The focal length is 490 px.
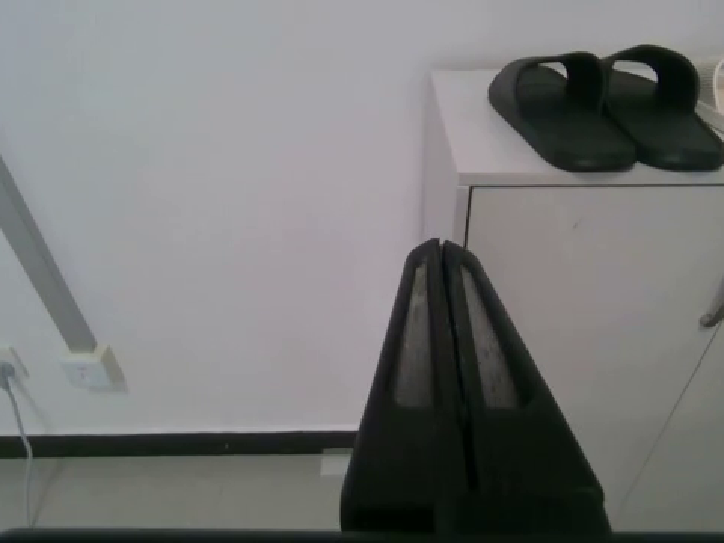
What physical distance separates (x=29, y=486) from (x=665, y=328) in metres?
1.026

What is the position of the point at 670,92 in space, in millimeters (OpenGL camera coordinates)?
(248, 144, -375)

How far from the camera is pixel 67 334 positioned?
73.4 centimetres

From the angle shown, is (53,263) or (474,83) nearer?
(474,83)

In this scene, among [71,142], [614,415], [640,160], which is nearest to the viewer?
[640,160]

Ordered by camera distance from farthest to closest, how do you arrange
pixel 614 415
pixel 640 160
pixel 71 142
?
pixel 71 142, pixel 614 415, pixel 640 160

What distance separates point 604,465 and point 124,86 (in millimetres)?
668

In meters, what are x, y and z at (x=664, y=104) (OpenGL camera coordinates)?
(0.239, 0.132, -0.369)

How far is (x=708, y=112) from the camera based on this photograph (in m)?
0.372

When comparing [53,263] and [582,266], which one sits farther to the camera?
[53,263]

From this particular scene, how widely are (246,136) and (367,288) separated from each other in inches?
10.01

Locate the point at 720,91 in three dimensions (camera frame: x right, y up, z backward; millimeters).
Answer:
(301, 152, -387)

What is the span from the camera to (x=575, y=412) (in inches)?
18.11

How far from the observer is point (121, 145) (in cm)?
58.1

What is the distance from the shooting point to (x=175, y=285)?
27.38 inches

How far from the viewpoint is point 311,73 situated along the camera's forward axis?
1.741 feet

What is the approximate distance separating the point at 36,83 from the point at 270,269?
0.323 m

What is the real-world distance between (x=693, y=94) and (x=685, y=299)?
16.1 centimetres

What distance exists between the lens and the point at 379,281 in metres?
0.681

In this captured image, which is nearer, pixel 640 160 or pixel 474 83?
pixel 640 160

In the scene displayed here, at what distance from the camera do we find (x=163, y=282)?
2.277 feet

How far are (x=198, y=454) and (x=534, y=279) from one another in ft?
2.524

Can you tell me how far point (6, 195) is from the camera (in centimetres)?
61.0
